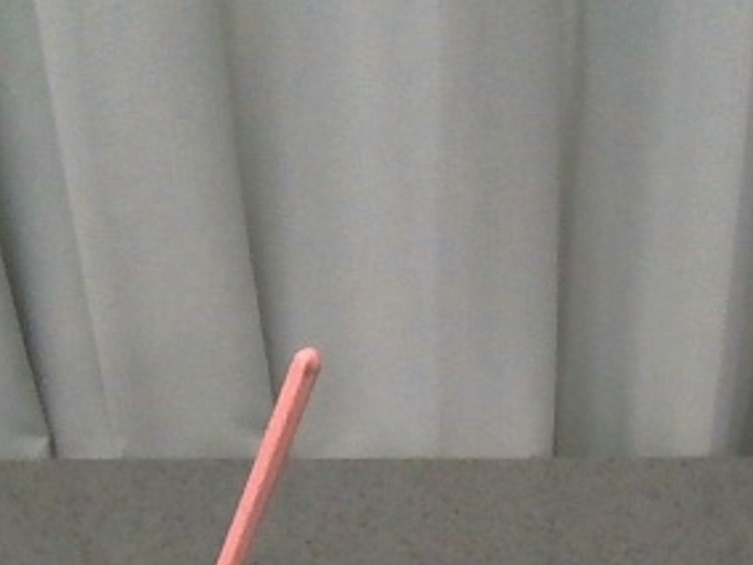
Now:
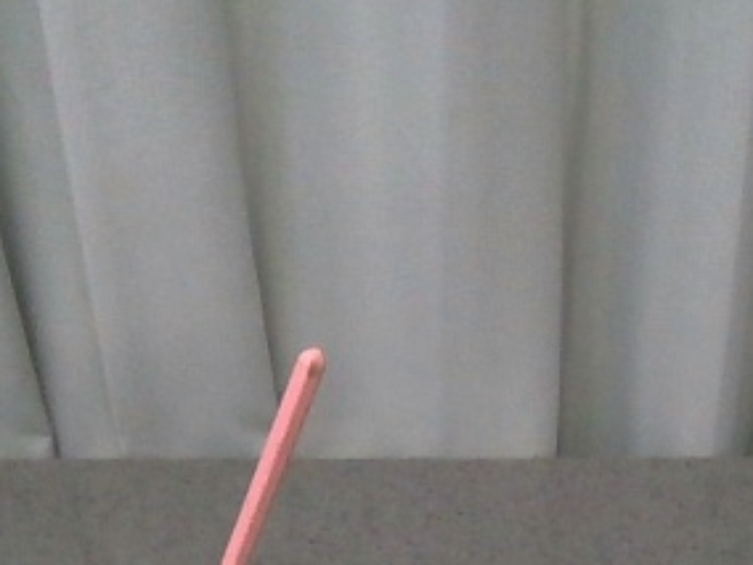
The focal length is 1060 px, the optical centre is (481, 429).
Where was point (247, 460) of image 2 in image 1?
[244, 460]
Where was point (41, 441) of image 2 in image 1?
[38, 442]
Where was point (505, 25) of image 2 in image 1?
[500, 25]
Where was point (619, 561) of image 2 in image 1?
[615, 560]
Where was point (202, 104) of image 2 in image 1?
[198, 105]
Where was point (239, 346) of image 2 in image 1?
[236, 346]
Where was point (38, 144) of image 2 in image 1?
[34, 145]
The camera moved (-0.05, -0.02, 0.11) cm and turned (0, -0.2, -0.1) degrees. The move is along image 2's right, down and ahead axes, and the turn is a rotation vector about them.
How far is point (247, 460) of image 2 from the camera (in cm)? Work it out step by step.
Match in image 1: (244, 460)
Lens distortion: small
Without the rotation = (244, 460) rotated by (0, 0.2, 0.1) degrees = (248, 460)
Disparity in x = 248 - 247 = 1 px, too small to triangulate
Depth ≈ 64.7 cm
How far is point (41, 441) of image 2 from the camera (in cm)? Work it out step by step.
Match in image 1: (38, 442)
Lens distortion: small
Without the rotation = (38, 442) rotated by (0, 0.2, 0.1) degrees = (42, 441)
Disparity in x = 42 - 41 = 1 px, too small to triangulate
Depth ≈ 65.4 cm
